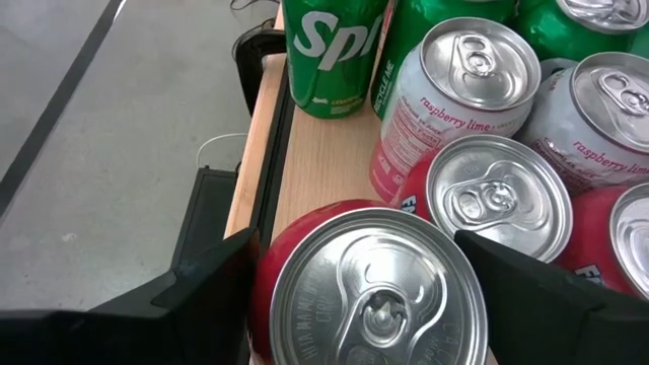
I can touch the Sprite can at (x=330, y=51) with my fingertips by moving 1 centimetre to the left, 6 centimetres up and 12 centimetres forward.
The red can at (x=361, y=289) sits 3 centimetres from the gripper's fingertips.
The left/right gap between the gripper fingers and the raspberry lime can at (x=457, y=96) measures 4 centimetres to the right.
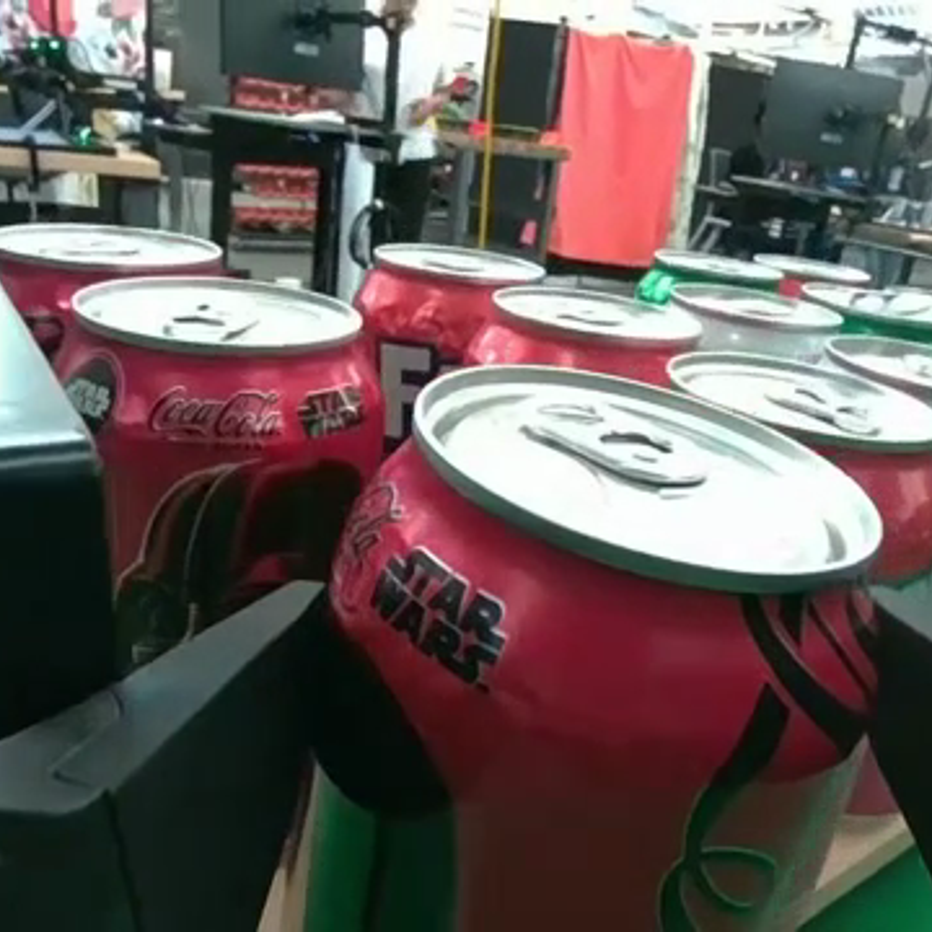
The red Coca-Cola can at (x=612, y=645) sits 4 centimetres from the gripper's fingertips.
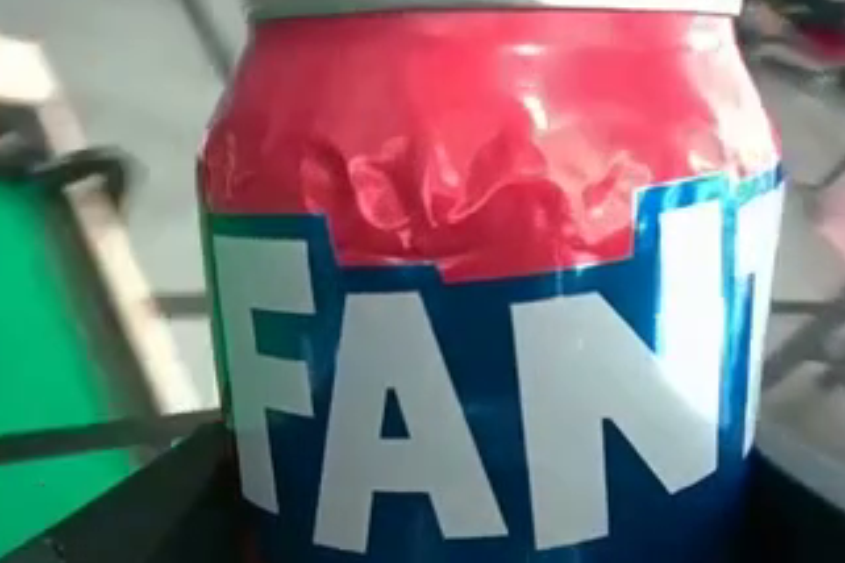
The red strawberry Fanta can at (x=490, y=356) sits 4 centimetres from the gripper's fingertips.
